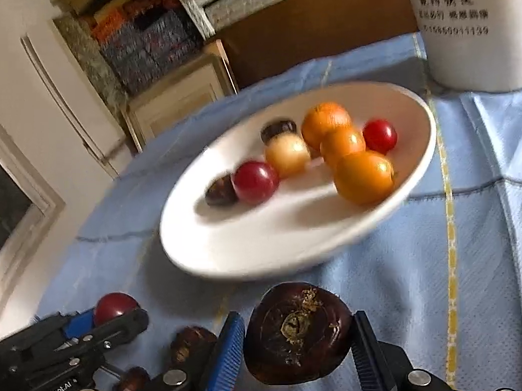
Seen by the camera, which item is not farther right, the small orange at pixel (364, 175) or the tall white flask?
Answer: the small orange
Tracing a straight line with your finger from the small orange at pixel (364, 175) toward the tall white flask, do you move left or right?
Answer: right
